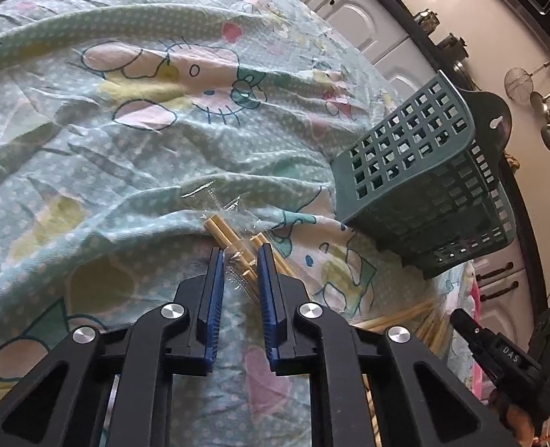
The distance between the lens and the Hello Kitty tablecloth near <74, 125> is 0.100 meters.
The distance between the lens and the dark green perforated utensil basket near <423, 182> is 0.165 meters.
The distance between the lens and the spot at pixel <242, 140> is 0.168 meters.
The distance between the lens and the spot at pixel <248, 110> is 0.187 meters.
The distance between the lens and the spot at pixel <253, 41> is 0.231 meters.
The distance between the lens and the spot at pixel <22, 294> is 0.065 meters.
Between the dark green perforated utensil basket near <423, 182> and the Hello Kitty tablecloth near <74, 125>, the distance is 0.197 meters.
